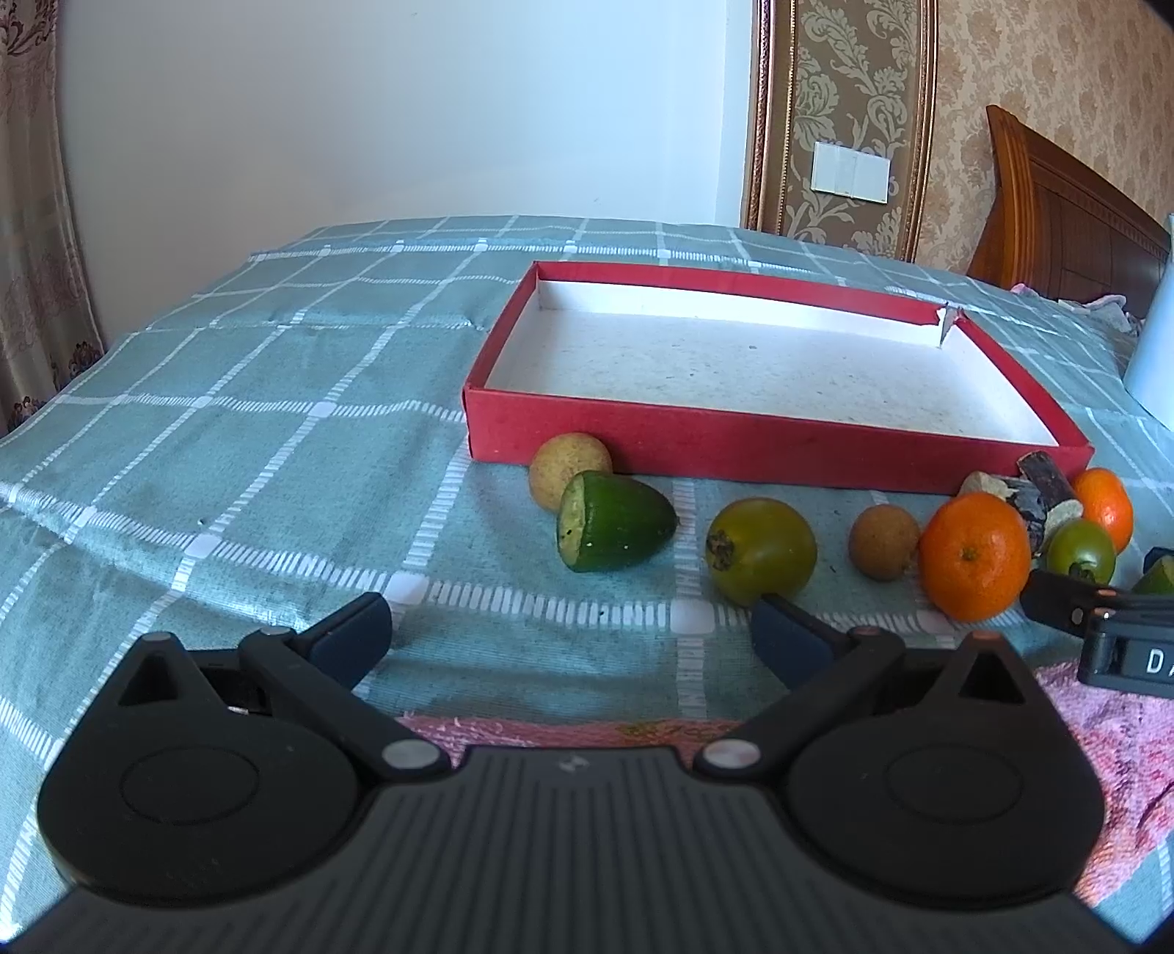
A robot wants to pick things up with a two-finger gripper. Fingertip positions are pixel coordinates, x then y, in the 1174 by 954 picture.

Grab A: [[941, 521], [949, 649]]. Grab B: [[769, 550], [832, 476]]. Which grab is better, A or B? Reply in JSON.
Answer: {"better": "A", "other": "misses"}

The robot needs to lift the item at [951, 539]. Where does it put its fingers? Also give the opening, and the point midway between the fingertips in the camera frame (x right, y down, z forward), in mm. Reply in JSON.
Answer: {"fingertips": [[834, 513], [1026, 625]], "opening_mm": 87, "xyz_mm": [126, 37, 157]}

